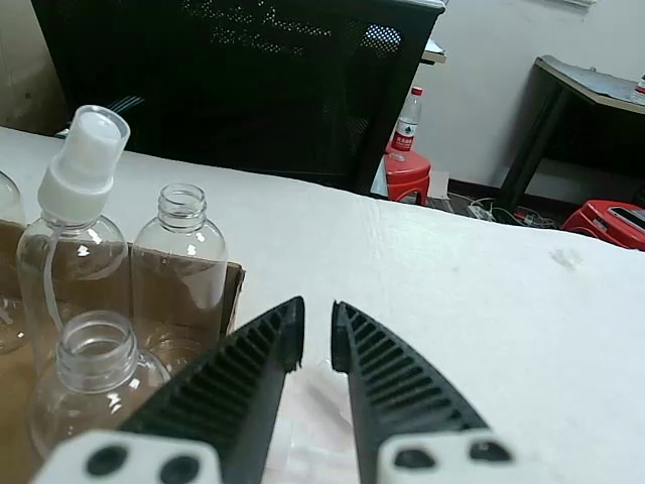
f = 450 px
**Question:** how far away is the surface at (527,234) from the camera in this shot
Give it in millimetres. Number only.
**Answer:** 492

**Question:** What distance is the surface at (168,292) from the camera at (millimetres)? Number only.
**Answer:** 220

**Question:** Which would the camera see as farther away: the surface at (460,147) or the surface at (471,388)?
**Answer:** surface at (460,147)

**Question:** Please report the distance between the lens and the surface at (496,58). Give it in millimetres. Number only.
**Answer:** 2061

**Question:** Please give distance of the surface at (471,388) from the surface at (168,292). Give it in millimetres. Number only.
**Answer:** 201

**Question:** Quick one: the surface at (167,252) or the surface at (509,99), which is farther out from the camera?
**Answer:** surface at (509,99)

